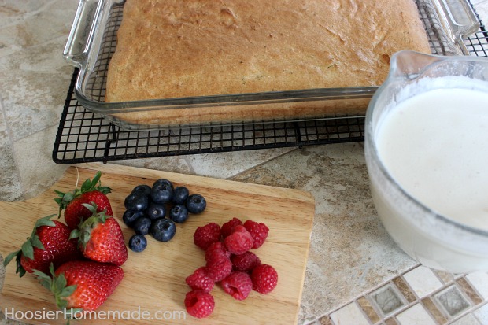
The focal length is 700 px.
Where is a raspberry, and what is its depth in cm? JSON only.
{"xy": [218, 265], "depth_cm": 48.4}
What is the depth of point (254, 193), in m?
0.548
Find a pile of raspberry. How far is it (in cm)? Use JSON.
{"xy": [229, 264], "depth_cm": 48.7}
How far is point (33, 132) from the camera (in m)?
0.619
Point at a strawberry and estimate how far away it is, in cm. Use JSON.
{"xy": [81, 284], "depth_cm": 47.0}
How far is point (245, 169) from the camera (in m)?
0.574
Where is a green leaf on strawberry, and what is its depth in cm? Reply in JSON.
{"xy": [80, 191], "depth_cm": 52.0}
